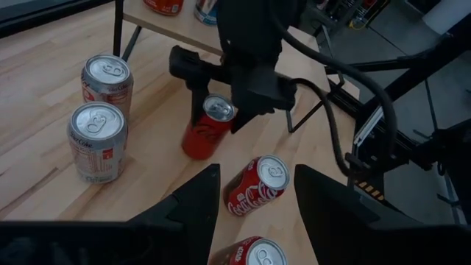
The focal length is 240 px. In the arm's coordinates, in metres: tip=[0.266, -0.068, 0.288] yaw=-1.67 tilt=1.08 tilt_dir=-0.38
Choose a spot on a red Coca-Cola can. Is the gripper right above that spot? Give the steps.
Red Coca-Cola can: pixel (257, 186)
Going straight down, the gripper lands: below the image
Offset right in the image: about 0.110 m
Offset up in the image: about 0.094 m
Image right, in the arm's axes = (cos(yaw), sin(yaw)) = (cos(-1.67), sin(-1.67)) = (-0.099, -0.995)
Image up, in the arm's axes = (-sin(yaw), cos(yaw)) = (0.995, -0.099)
Move = offset right * image right + offset up * image up = 0.110 * (-0.099, -0.995) + 0.094 * (0.995, -0.099) = (0.083, -0.119) m
Goal = tip + move = (0.266, -0.068) + (0.083, -0.119) = (0.349, -0.187) m
Distance to move = sqrt(0.083^2 + (-0.119)^2) = 0.145 m
Lined up (within 0.02 m)? 0.145 >= 0.02, so no
